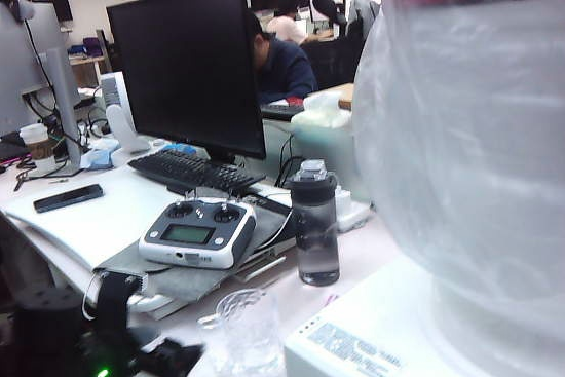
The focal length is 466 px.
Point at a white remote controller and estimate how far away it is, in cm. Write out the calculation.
Position in the image: (196, 234)
Edge pixels: (152, 226), (250, 237)
Size in pixels = √((250 − 152)² + (237 − 226)²) = 99 px
Real size ≈ 16.8 cm
Depth = focal length × real size / size in pixels = 466 × 16.8 / 99 = 79.1 cm
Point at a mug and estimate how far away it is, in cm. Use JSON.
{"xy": [248, 332], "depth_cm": 67.9}
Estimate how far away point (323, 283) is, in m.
0.779
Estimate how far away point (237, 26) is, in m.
0.874
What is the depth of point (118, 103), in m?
1.442
